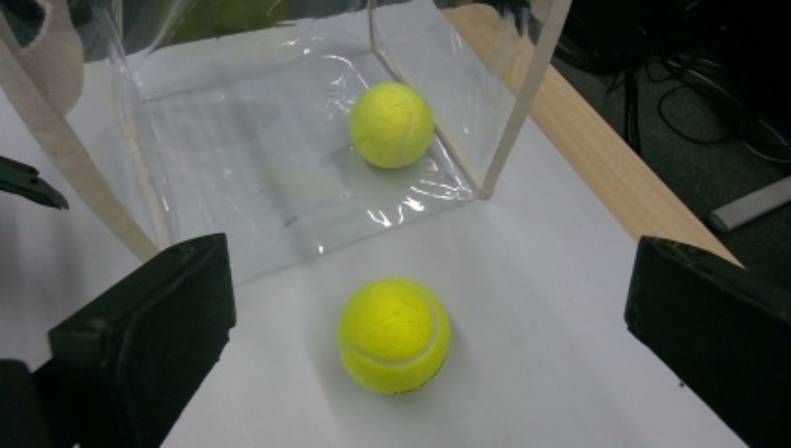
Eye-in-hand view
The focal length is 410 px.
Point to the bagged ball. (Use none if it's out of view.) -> (x=392, y=126)
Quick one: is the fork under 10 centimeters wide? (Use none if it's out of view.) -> none
